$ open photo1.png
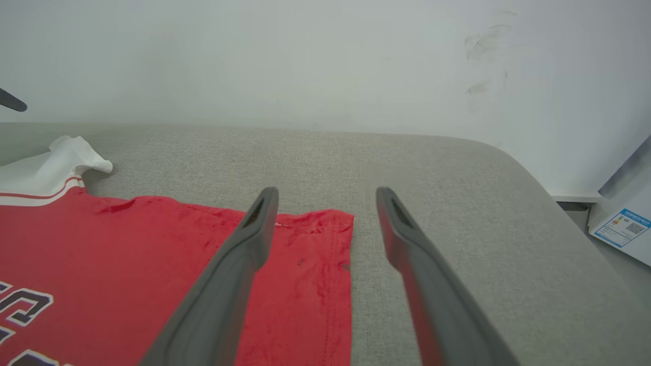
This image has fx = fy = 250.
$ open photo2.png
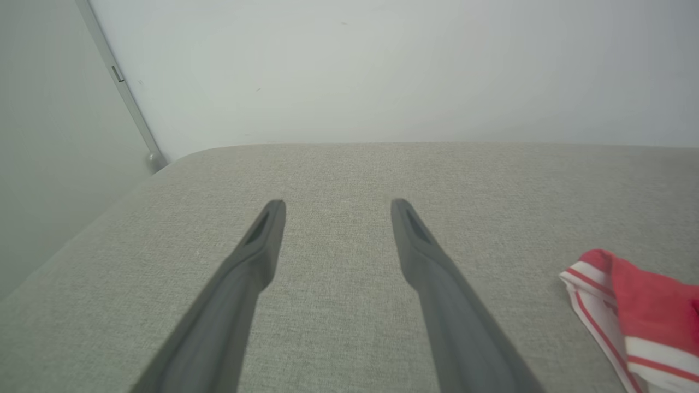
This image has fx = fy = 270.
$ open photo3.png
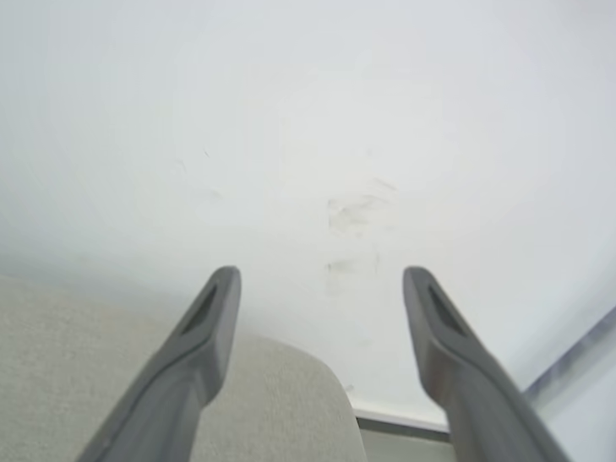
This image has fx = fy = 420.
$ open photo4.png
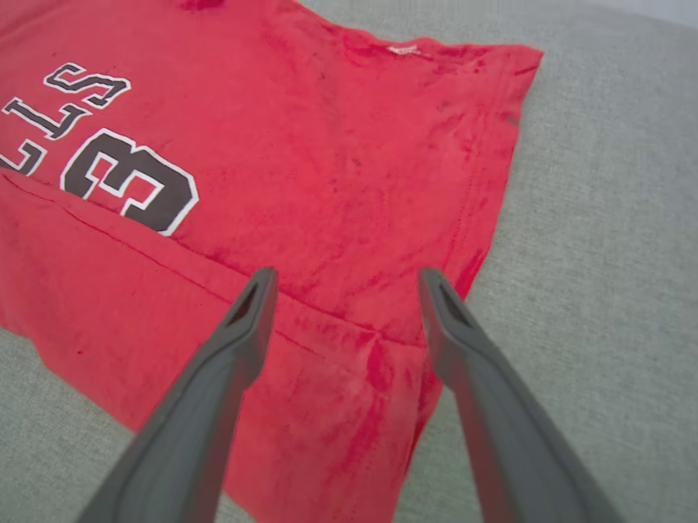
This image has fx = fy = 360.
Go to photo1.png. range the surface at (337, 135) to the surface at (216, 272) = 0.348m
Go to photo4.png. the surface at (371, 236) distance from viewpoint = 0.170m
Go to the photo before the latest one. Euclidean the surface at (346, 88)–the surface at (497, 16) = 0.184m
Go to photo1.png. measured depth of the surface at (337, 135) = 0.399m
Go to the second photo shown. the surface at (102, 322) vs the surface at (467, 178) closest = the surface at (102, 322)
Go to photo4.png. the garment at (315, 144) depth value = 0.192m
